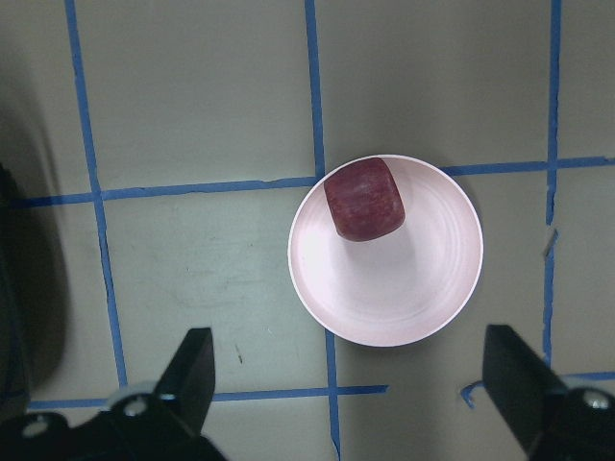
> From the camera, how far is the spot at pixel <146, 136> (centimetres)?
The depth is 46.6 centimetres.
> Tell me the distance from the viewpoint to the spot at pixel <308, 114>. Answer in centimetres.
It's about 45.9 centimetres away.
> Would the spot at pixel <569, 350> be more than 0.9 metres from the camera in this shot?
No
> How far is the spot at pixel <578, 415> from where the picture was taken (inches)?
Maybe 3.7 inches.
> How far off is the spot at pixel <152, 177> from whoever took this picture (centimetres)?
About 47.3 centimetres.
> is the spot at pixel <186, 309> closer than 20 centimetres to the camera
No
